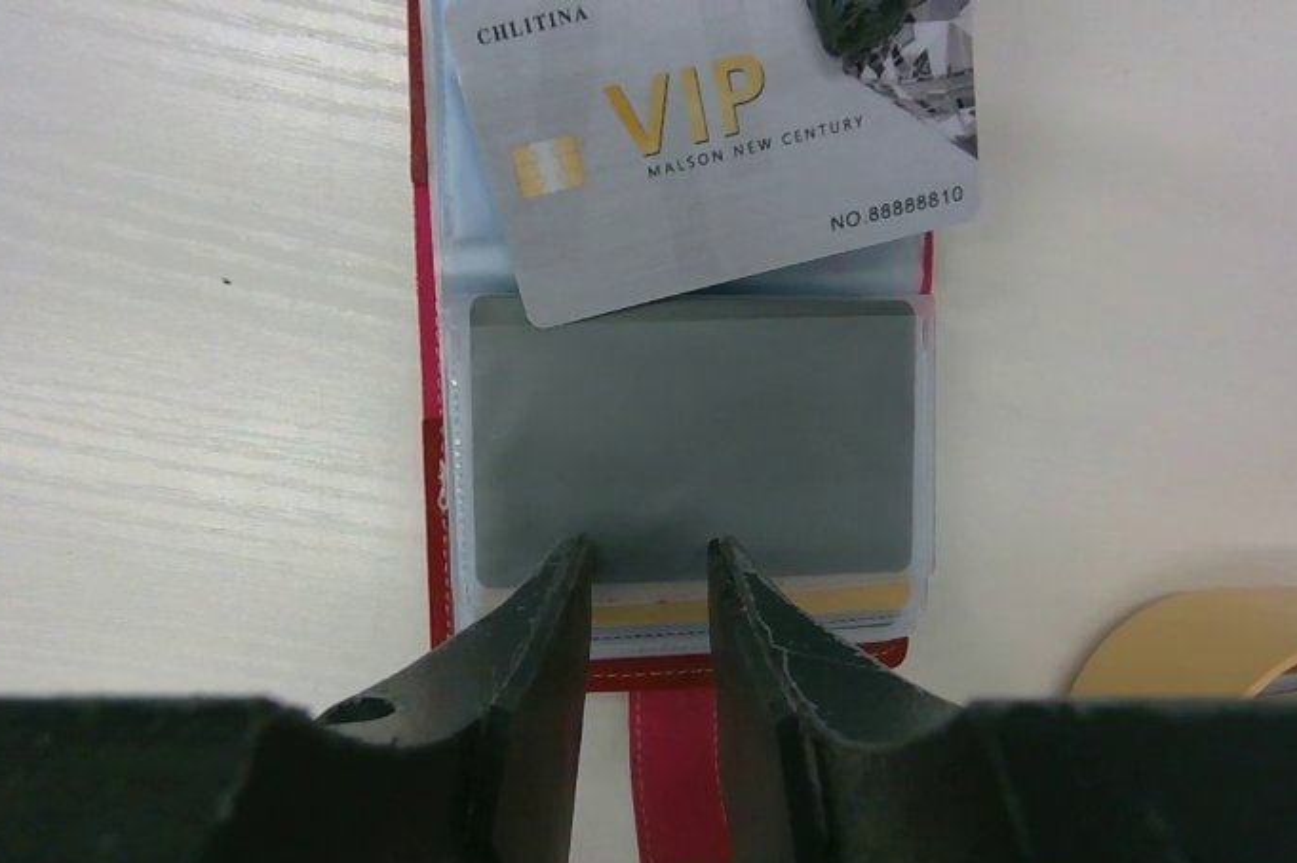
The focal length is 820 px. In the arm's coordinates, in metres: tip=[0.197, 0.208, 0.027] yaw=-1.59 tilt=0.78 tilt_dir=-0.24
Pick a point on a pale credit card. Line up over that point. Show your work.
Pale credit card: at (712, 153)
Spot straight below the gripper: (642, 545)
Offset right in the picture ~ 0.012 m
Offset up in the picture ~ 0.070 m
Picture right, in the arm's axes = (cos(yaw), sin(yaw)) = (cos(-1.59), sin(-1.59)) = (-0.019, -1.000)
Picture up, in the arm's axes = (-sin(yaw), cos(yaw)) = (1.000, -0.019)
Move = offset right * picture right + offset up * picture up = 0.012 * (-0.019, -1.000) + 0.070 * (1.000, -0.019) = (0.070, -0.013) m
Target = tip + move = (0.197, 0.208) + (0.070, -0.013) = (0.267, 0.195) m
Distance to move = sqrt(0.070**2 + (-0.013)**2) = 0.071 m
Lined up to begin with (within 0.02 m)? 0.071 >= 0.02, so no
